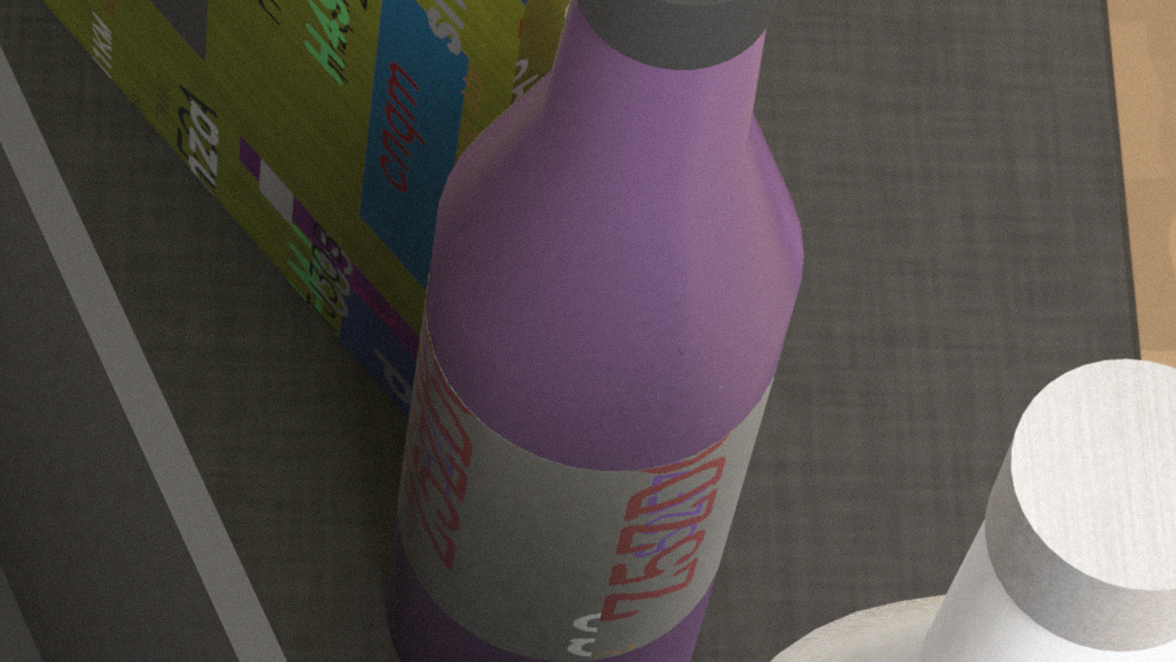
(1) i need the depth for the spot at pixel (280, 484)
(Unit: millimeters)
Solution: 821 millimeters
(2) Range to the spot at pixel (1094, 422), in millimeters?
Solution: 499 millimeters
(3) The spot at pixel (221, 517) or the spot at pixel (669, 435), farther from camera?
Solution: The spot at pixel (221, 517)
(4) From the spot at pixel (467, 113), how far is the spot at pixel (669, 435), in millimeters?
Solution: 72 millimeters
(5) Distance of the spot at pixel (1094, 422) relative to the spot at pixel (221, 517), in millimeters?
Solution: 343 millimeters
